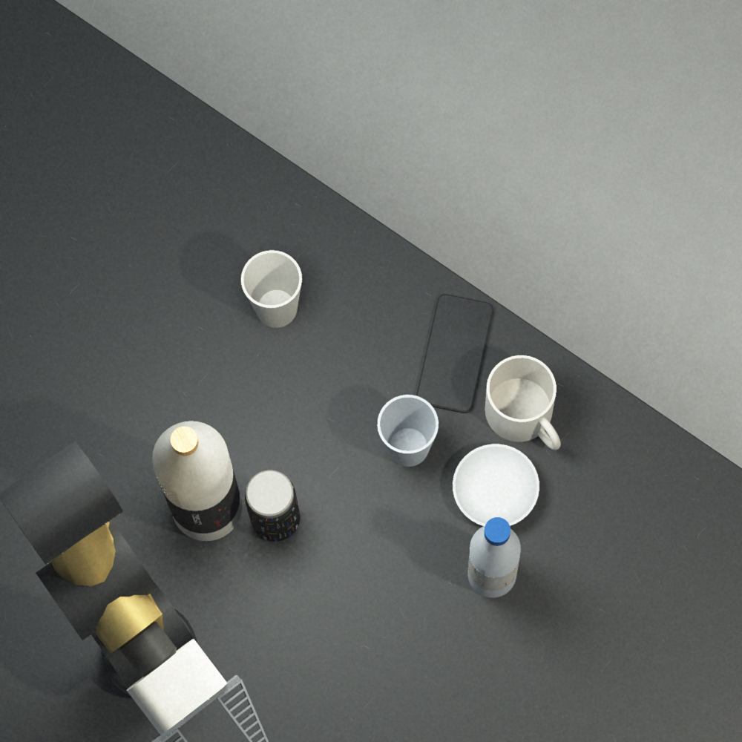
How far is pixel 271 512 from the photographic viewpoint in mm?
2954

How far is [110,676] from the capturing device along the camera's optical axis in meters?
2.998

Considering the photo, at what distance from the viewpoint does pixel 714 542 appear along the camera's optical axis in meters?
3.065

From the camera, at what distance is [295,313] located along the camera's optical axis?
124.10 inches

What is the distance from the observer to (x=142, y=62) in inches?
128.80

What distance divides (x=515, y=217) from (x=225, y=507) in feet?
3.628

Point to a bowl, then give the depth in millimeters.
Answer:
(496, 484), 3088 millimeters

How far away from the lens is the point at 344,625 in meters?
3.043

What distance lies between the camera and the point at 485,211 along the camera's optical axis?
12.875ft

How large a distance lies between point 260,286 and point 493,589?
0.490 meters

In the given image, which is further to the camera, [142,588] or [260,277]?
[260,277]

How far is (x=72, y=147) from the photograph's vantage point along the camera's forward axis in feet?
10.623

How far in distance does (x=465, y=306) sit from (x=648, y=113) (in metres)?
0.937

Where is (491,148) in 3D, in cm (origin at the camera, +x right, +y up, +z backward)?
(19.2, 35.4, -395.6)

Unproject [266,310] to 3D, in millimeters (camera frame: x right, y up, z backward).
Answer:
(-130, 75, -3066)

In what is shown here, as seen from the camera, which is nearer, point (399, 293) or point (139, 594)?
point (139, 594)

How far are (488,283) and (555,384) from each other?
869mm

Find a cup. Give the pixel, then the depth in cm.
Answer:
(407,429), 311.1 cm

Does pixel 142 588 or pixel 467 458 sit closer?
pixel 142 588
